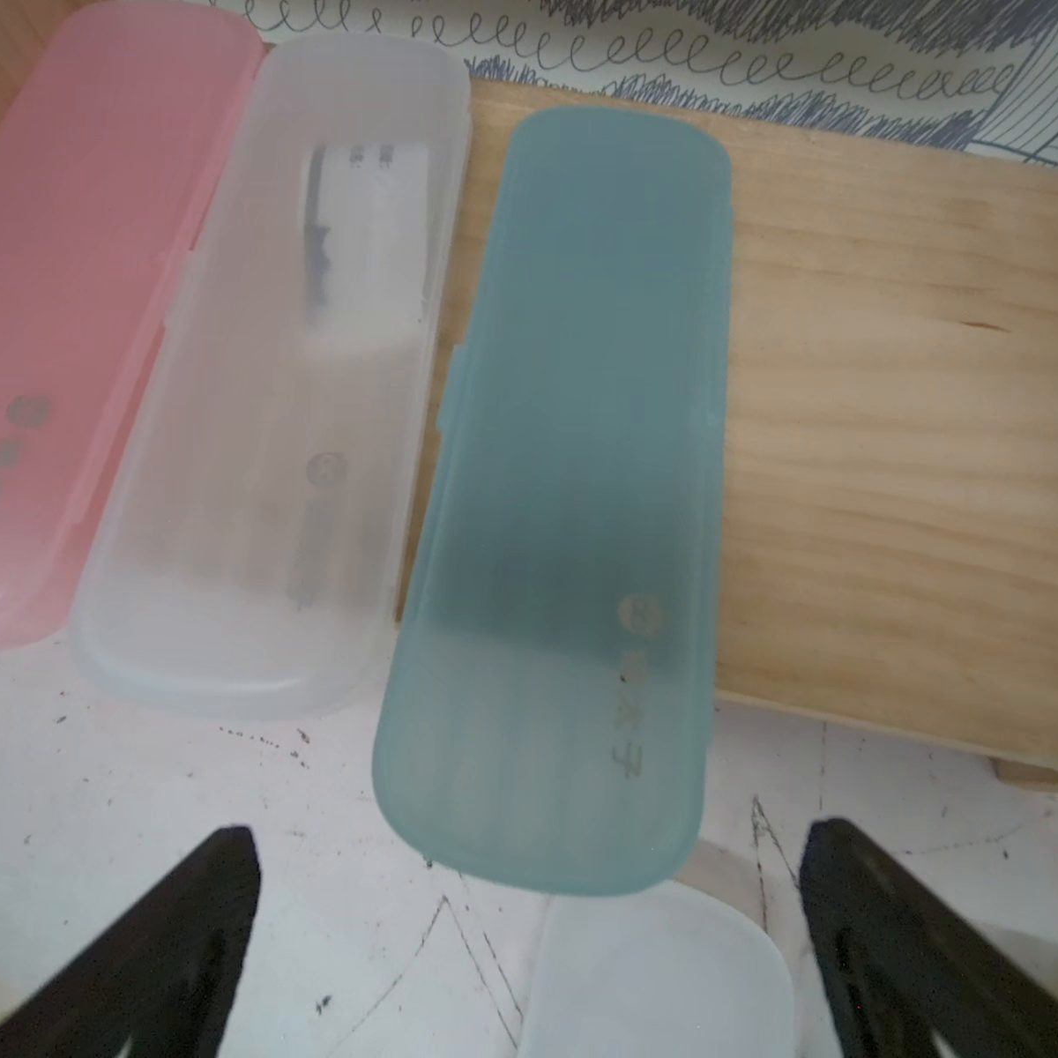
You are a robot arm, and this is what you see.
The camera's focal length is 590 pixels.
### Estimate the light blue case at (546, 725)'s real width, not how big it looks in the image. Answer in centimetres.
7.3 cm

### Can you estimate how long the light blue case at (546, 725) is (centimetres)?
21.3 cm

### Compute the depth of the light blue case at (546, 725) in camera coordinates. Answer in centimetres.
13.1 cm

